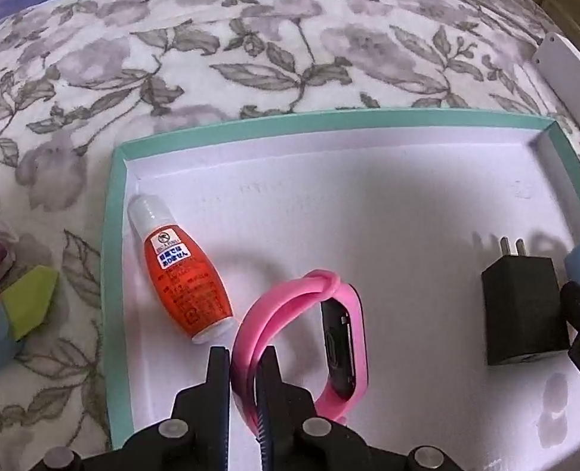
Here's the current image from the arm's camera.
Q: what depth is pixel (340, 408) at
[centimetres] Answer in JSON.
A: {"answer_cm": 12.9}
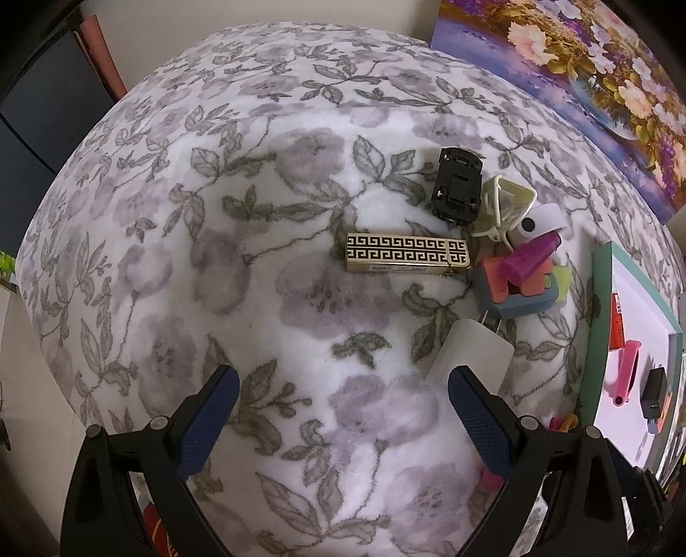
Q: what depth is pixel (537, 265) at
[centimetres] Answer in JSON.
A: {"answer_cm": 13.8}
